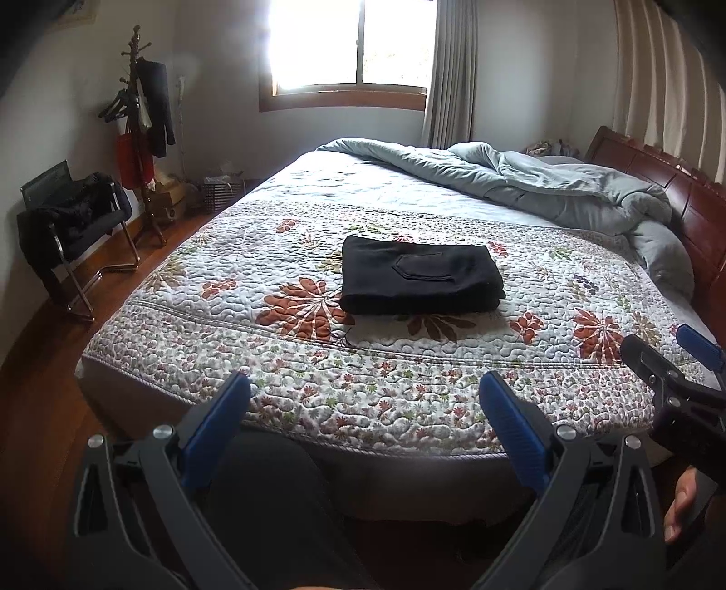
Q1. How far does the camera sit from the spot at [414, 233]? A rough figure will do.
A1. 77 cm from the camera.

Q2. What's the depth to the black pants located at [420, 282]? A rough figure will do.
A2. I'd say 49 cm.

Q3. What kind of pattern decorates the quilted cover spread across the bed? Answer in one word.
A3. Floral

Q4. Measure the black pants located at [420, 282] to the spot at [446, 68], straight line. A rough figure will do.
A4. Somewhere around 196 cm.

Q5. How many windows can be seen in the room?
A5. One window

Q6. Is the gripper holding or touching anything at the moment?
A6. No, the gripper's jaws are open and empty.

